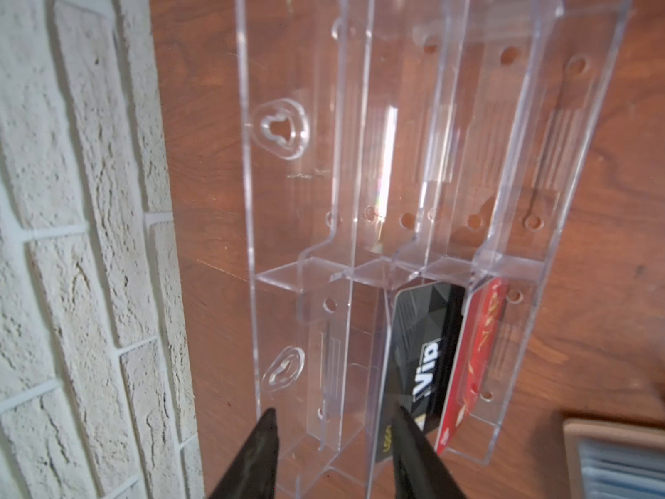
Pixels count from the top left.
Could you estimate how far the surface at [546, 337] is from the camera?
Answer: around 5.8in
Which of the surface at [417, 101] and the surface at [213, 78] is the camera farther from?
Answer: the surface at [213, 78]
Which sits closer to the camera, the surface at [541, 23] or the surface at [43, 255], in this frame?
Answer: the surface at [541, 23]
